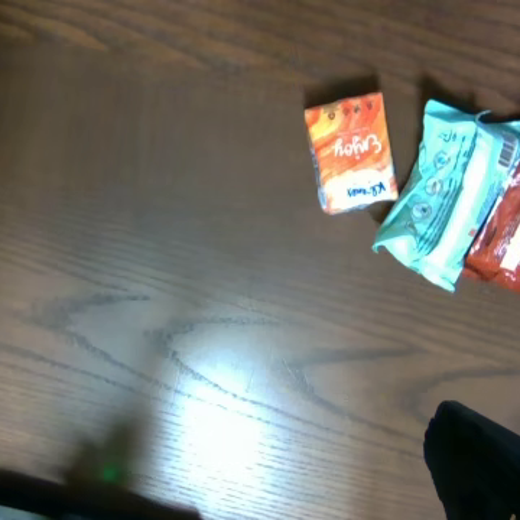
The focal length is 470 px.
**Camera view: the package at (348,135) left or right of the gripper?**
right

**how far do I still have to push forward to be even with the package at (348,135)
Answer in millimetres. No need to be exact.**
249 mm

